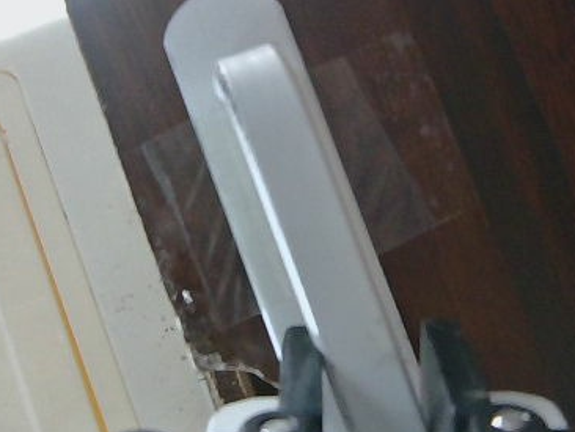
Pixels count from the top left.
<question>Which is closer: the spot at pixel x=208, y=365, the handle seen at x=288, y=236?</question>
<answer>the handle seen at x=288, y=236</answer>
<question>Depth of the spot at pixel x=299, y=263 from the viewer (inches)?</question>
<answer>around 5.7 in</answer>
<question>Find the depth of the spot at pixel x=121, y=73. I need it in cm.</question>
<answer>around 18.8 cm</answer>
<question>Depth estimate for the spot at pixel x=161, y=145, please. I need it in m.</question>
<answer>around 0.186 m</answer>
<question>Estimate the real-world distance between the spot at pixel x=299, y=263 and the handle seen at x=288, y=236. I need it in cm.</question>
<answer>around 0.6 cm</answer>
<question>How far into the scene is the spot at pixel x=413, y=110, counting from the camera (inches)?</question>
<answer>around 7.4 in</answer>
